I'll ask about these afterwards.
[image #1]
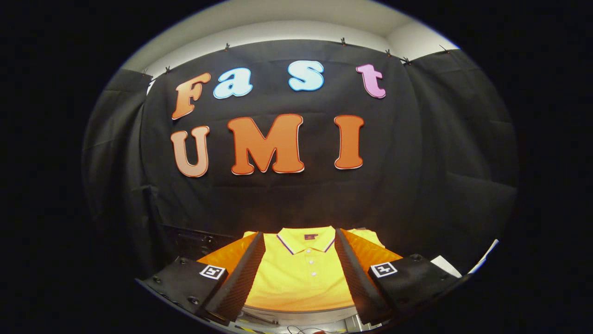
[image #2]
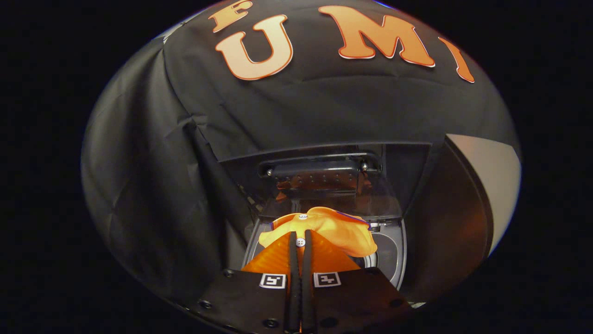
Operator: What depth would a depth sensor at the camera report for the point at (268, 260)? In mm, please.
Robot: 88
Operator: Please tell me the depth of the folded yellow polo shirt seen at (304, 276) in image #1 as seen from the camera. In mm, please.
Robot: 245
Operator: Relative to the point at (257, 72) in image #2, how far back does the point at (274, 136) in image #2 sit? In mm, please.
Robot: 244
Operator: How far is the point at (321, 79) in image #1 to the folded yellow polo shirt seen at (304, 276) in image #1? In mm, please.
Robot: 959
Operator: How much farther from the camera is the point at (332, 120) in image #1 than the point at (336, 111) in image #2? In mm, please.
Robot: 192
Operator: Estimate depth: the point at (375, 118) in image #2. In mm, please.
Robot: 501
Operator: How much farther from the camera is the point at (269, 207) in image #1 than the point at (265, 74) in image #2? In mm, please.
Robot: 338
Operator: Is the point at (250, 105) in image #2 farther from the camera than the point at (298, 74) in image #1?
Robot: nope
